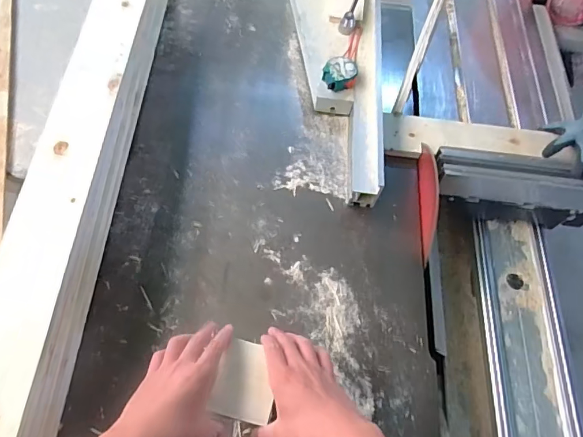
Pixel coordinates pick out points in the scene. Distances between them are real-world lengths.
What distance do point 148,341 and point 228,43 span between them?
23.57 inches

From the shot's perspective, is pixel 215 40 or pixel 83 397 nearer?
pixel 83 397

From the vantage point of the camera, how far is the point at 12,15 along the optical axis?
84.1 cm

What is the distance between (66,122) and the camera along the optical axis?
63.5cm

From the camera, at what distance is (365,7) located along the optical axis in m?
0.915

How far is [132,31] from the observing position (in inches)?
28.79

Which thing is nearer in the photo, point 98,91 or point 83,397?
point 83,397

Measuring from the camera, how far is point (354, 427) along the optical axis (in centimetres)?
44.4

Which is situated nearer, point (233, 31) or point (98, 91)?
point (98, 91)

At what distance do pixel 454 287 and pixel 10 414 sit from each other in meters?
0.769

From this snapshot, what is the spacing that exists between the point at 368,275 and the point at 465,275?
281mm

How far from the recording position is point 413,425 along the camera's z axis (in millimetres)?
629

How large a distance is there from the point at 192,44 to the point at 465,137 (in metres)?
0.565

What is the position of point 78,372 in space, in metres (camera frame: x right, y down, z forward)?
(-0.293, 0.212, 0.607)

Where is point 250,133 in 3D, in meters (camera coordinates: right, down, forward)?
(-0.076, -0.157, 0.818)

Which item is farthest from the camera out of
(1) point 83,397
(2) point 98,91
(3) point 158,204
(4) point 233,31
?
(4) point 233,31

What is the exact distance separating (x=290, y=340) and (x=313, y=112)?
1.561 ft

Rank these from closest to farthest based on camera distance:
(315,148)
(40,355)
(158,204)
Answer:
(40,355) < (158,204) < (315,148)

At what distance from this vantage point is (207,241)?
0.722 meters

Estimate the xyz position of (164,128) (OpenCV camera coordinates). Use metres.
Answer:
(-0.231, -0.164, 0.804)

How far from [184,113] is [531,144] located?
65.7cm

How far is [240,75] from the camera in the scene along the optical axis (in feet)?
2.860

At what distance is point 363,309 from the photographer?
2.300 ft
